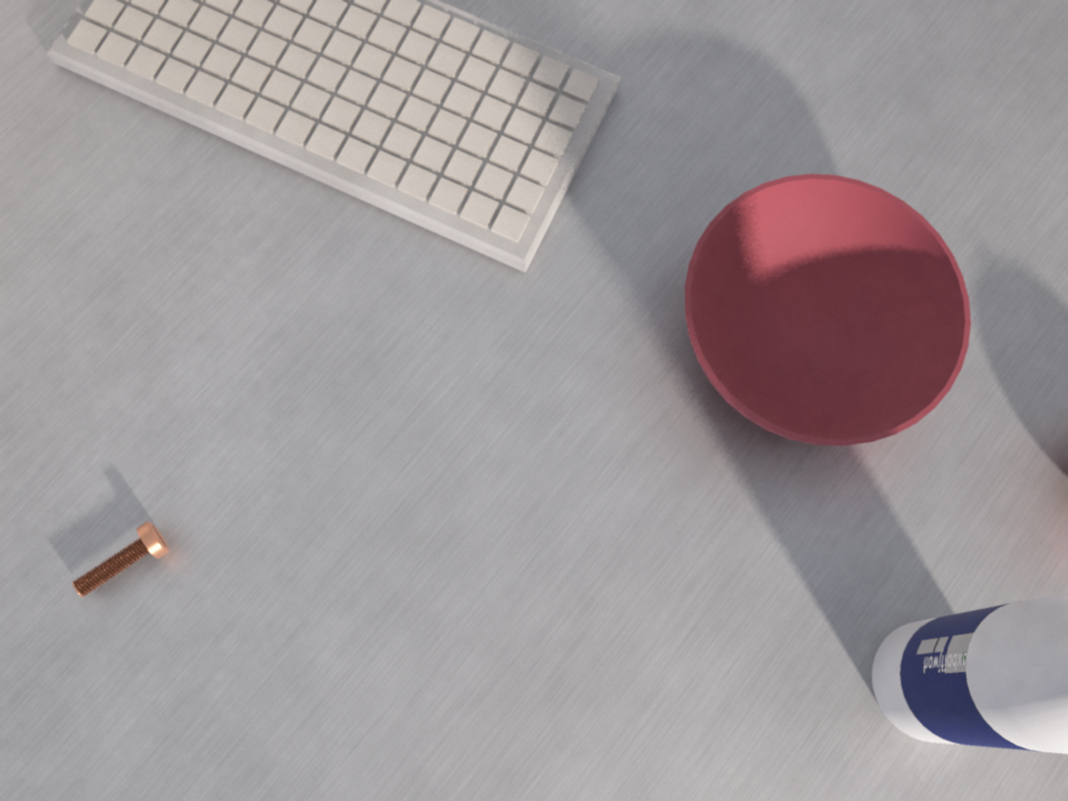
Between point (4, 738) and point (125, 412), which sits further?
point (125, 412)

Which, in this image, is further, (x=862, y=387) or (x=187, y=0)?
(x=187, y=0)

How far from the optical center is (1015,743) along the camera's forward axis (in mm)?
439

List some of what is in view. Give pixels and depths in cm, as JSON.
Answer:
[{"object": "keyboard", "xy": [366, 101], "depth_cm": 62.0}]

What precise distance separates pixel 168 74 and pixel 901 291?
1.394ft

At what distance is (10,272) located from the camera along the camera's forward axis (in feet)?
1.968

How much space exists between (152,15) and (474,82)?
0.625ft

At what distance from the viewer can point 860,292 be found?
608mm

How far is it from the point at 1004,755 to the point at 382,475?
34.7cm

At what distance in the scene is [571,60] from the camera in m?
0.632

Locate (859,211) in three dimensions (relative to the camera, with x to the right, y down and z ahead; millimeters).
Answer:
(175, -102, 590)

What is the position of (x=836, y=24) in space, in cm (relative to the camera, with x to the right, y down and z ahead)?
(18.3, -22.7, 66.2)

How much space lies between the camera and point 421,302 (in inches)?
23.79

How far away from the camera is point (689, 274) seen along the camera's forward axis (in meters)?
0.559

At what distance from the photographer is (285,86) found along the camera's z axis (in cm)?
61.8

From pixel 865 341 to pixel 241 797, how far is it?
1.318ft

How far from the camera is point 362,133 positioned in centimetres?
61.2
